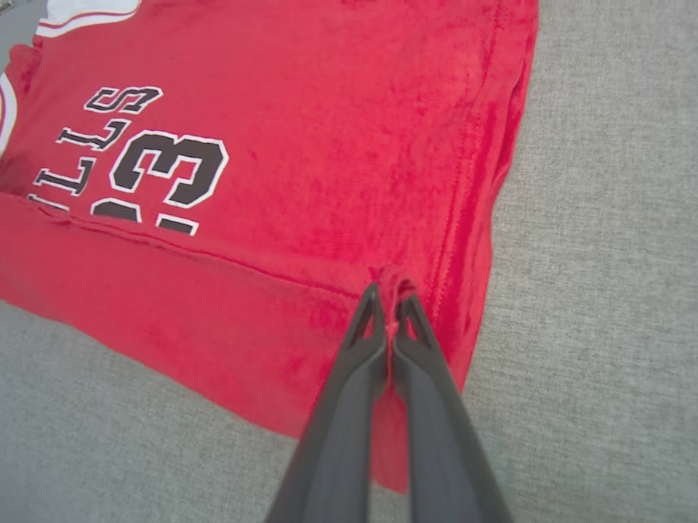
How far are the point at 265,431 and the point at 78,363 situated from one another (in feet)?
0.40

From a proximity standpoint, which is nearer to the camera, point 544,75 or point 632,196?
point 632,196

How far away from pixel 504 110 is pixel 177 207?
0.17m

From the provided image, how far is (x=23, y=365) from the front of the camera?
0.716ft

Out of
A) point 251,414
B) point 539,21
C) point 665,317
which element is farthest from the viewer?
point 539,21

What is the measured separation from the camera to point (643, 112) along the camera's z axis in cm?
14.4

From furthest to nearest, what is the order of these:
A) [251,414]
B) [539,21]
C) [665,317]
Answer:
[539,21], [251,414], [665,317]

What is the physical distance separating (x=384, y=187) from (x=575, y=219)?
0.269 ft

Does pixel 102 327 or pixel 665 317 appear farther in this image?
pixel 102 327

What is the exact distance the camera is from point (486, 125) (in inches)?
6.11

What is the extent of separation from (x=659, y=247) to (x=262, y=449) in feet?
0.59

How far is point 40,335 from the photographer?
0.714 ft

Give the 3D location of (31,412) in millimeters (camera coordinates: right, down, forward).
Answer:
(-182, 87, 209)

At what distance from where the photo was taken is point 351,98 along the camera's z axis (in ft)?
0.63

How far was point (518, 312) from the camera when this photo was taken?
135mm

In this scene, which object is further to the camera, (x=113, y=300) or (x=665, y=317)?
(x=113, y=300)

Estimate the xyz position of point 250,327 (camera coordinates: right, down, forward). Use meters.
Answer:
(-0.044, 0.030, 0.164)

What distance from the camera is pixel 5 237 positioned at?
0.23m

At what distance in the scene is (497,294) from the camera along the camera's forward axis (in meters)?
0.14

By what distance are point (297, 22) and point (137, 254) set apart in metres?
0.17

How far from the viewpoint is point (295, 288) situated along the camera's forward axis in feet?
0.52

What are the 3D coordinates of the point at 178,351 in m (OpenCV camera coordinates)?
(-0.081, 0.043, 0.174)

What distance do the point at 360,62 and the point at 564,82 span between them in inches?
4.17
